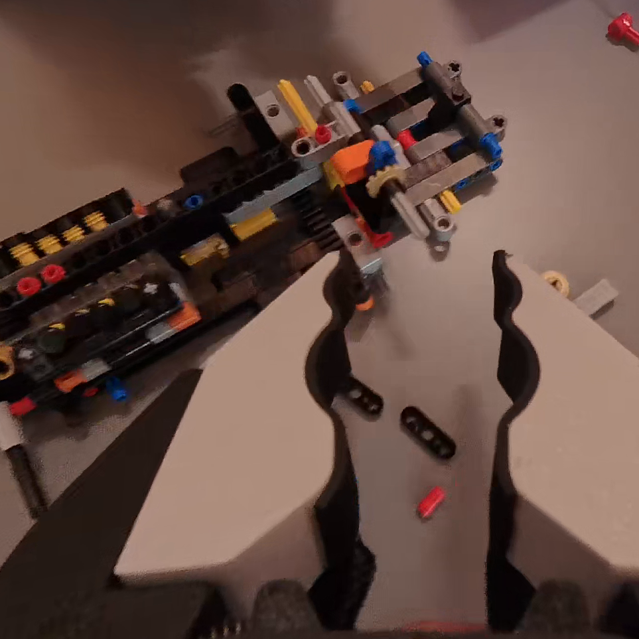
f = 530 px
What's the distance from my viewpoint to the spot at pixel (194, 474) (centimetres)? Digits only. 7.9
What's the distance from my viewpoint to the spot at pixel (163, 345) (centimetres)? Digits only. 19.9
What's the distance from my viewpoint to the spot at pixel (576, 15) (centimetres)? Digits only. 22.1
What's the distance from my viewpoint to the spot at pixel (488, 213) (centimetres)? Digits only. 20.4
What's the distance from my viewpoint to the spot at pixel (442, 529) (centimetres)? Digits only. 17.7
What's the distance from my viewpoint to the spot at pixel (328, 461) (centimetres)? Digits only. 7.7
